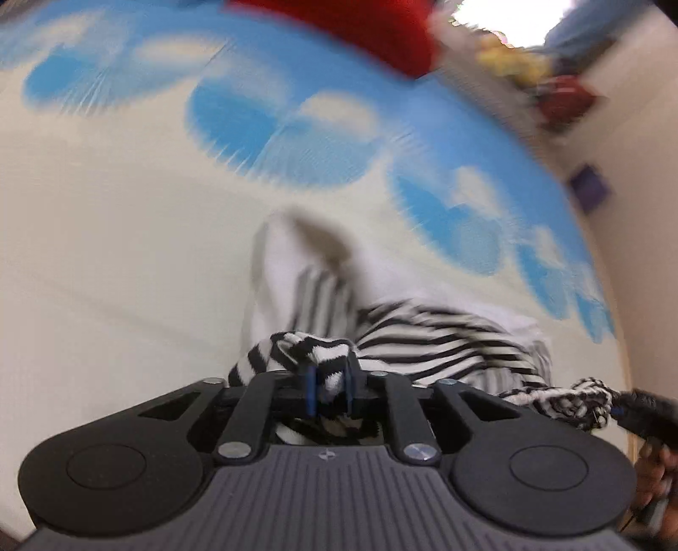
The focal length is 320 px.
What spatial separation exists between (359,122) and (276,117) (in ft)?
0.518

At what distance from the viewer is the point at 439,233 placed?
0.422m

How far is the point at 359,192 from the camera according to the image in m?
0.375

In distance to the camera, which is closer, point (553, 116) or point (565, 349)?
point (565, 349)

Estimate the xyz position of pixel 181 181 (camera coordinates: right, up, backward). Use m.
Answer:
(-0.140, 0.095, -0.262)

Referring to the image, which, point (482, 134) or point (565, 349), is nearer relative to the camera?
point (565, 349)

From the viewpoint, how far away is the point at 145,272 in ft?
0.699

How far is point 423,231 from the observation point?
404mm

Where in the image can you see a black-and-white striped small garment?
(424, 339)

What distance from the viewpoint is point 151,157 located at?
0.255 m

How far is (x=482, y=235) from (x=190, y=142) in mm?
460

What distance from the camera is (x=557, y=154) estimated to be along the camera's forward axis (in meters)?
1.242

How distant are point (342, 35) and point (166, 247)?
2.368 feet

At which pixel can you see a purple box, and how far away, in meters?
(589,189), 1.082 meters

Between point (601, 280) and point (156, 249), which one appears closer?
point (156, 249)

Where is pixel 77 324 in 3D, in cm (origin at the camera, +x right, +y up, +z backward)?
(-18.1, -3.0, -17.0)

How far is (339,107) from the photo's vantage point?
454mm

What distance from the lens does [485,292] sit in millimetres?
411

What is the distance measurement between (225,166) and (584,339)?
0.821m
